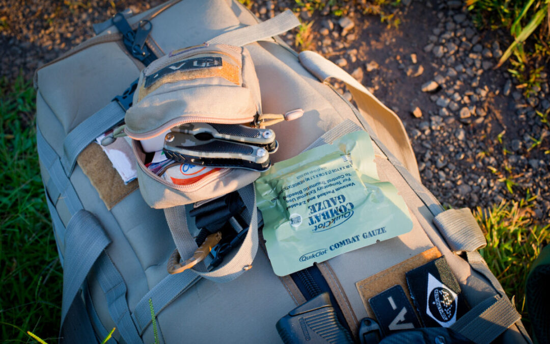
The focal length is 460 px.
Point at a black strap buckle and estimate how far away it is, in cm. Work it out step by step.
Location: (135, 38)
Opposite edges: (118, 12), (150, 61)
Size in pixels = √((150 - 118)² + (61 - 12)²) = 59 px
Actual size ≈ 7.2 cm
Distance from the camera = focal length · actual size / size in pixels = 460 · 7.2 / 59 = 56.1 cm
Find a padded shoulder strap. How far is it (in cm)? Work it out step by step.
Location: (367, 109)
Opposite edges: (310, 51), (419, 180)
Size in pixels = √((419 - 310)² + (180 - 51)²) = 169 px
Actual size ≈ 21.6 cm
Distance from the camera = focal length · actual size / size in pixels = 460 · 21.6 / 169 = 58.8 cm
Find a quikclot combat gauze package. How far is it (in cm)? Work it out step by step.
Location: (327, 205)
Opposite edges: (263, 230), (390, 183)
Size in pixels = √((390 - 263)² + (230 - 183)²) = 135 px
Actual size ≈ 12.7 cm
Distance from the camera = focal length · actual size / size in pixels = 460 · 12.7 / 135 = 43.3 cm
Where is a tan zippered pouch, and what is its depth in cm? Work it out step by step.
Location: (188, 103)
Opposite edges: (156, 207), (218, 45)
Size in pixels = √((218 - 156)² + (207 - 45)²) = 173 px
Actual size ≈ 15.7 cm
Distance from the camera = focal length · actual size / size in pixels = 460 · 15.7 / 173 = 41.7 cm
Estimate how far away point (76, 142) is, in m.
0.51
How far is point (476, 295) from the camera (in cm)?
41.9
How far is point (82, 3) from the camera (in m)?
0.80
